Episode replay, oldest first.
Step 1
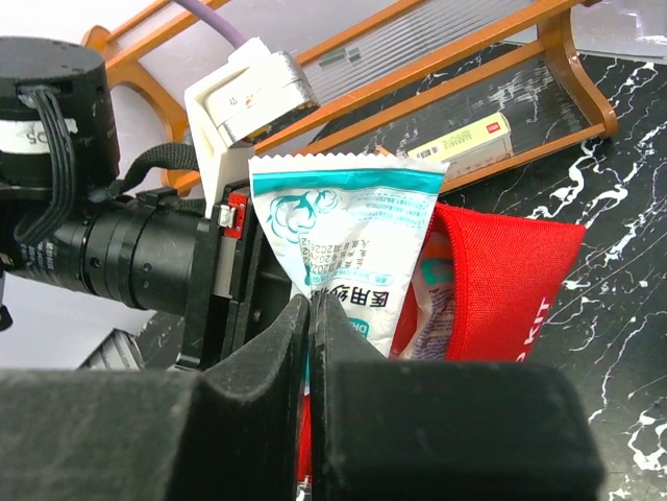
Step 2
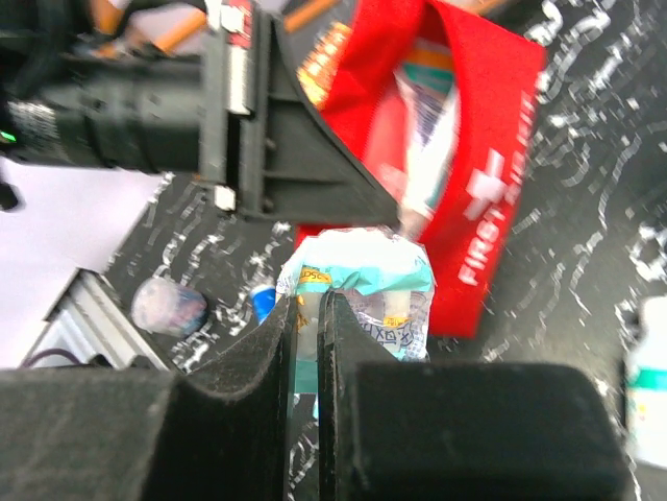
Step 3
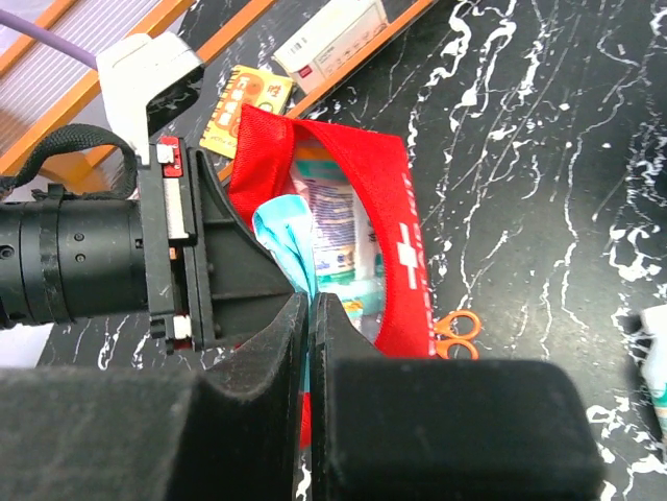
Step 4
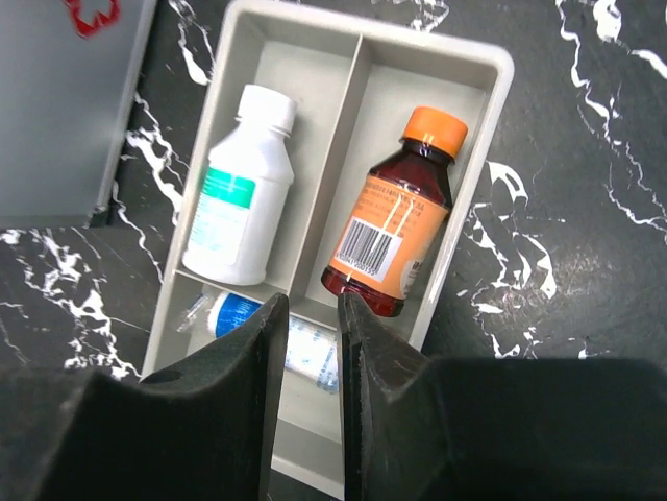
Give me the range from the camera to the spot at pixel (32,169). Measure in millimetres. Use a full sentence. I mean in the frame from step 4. The picture puts the spot at pixel (32,169) at a depth of 211 mm.
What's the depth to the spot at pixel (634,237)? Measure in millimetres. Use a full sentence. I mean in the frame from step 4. As far as I can tell, the spot at pixel (634,237) is 204 mm from the camera.
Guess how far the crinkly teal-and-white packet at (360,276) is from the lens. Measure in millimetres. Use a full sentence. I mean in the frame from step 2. Measured from the camera, the crinkly teal-and-white packet at (360,276) is 135 mm away.
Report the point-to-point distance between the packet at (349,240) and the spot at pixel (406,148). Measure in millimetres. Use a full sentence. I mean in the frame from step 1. Between the packet at (349,240) and the spot at pixel (406,148), the distance is 470 mm.
